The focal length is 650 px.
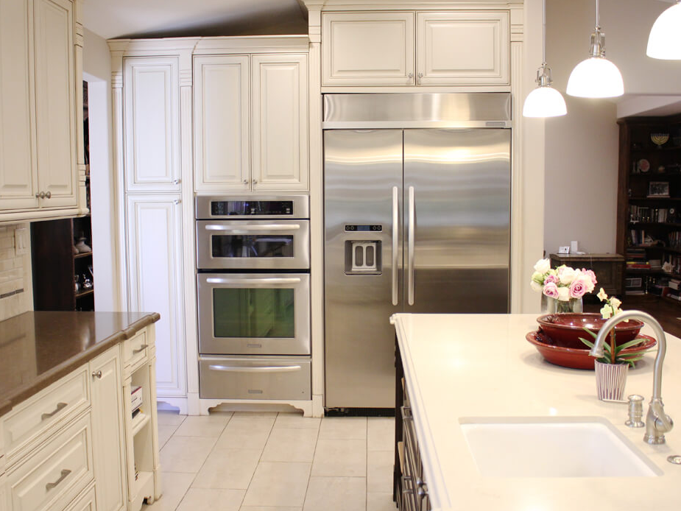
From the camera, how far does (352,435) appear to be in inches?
152

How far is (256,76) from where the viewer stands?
13.4ft

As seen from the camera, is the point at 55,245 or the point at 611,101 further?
the point at 611,101

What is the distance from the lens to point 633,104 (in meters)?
7.56

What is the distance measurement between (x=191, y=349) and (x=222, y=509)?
57.4 inches

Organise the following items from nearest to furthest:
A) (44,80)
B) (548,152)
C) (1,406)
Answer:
(1,406), (44,80), (548,152)

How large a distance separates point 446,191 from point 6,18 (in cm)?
253

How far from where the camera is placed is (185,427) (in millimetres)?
4012

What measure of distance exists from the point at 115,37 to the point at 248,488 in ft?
9.65

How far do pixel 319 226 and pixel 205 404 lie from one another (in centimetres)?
139

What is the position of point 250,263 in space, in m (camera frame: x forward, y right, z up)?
(4.14, -0.57, -0.05)

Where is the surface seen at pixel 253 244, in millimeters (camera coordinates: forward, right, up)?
(4137, -554, 72)

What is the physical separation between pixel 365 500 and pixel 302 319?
138 cm

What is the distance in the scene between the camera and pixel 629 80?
4577 mm

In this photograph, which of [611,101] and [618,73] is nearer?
[618,73]

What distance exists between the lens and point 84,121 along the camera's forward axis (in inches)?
184

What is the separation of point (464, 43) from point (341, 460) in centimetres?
256

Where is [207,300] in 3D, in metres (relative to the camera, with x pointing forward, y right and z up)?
(4.18, -0.85, -0.29)

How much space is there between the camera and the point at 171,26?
14.1ft

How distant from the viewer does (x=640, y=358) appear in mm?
2038

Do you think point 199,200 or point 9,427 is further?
point 199,200

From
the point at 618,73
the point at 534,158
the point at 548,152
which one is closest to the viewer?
the point at 618,73

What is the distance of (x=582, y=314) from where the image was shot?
2.49 meters
